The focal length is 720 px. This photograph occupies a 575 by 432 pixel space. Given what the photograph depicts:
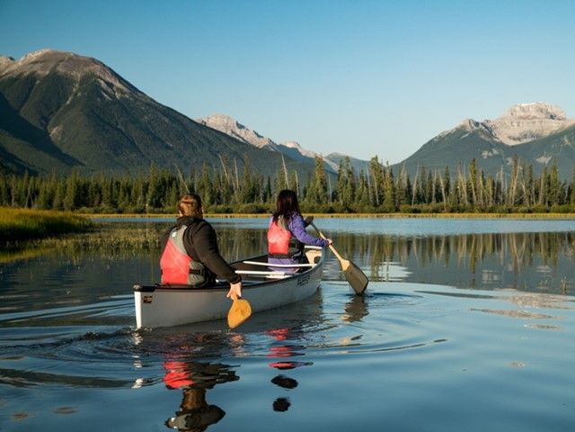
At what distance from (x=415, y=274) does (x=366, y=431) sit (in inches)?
630

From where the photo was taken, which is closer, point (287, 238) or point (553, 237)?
point (287, 238)

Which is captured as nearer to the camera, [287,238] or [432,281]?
[287,238]

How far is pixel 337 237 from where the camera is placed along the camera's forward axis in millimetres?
45500

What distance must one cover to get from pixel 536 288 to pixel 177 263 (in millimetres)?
10739

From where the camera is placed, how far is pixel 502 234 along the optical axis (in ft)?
158

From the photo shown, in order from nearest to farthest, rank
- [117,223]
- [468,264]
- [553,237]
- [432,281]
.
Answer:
[432,281] < [468,264] < [553,237] < [117,223]

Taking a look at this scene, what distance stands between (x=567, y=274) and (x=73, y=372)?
16988 millimetres

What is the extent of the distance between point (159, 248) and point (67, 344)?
853 inches

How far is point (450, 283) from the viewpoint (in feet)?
65.4

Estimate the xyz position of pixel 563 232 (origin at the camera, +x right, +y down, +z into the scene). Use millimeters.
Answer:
(18963, 1141, 49188)

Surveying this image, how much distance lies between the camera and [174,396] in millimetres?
7824

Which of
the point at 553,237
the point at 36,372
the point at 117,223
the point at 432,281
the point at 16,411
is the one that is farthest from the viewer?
the point at 117,223

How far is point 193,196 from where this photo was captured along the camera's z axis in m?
11.5

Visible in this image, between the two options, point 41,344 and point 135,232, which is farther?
point 135,232

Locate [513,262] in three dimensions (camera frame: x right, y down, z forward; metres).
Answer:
(8.27, 1.69, 26.23)

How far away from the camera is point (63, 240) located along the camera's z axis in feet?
121

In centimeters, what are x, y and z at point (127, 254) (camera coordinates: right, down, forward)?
(-661, 157, 2955)

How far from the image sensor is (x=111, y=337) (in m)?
11.4

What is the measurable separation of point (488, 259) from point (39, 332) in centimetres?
1979

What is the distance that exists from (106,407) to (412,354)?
4.66m

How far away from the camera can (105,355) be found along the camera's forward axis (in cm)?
1006

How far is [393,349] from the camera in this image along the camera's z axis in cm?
1059
